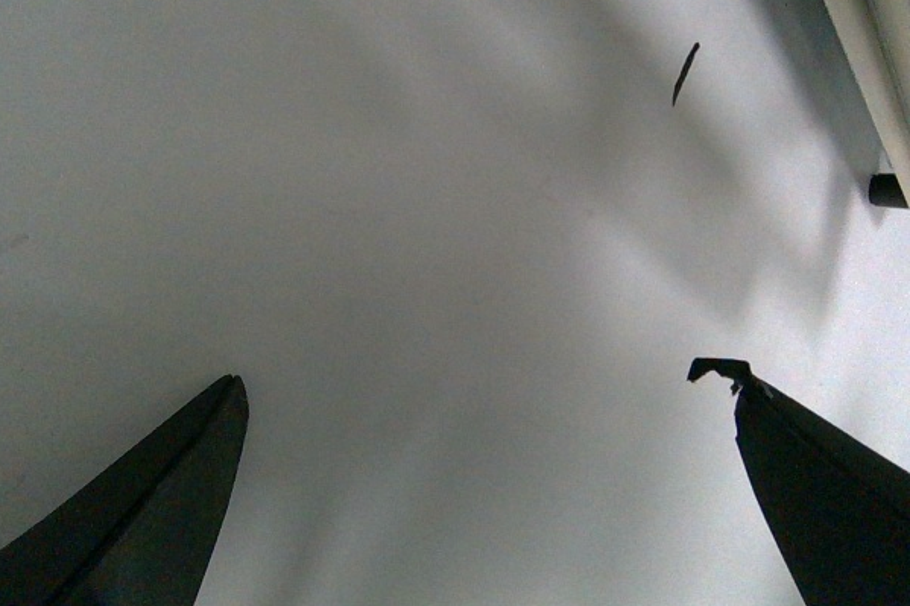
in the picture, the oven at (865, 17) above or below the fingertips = above
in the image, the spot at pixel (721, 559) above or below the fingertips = below
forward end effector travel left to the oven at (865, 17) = 10.2 centimetres
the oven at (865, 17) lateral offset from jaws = right: 11.6 centimetres
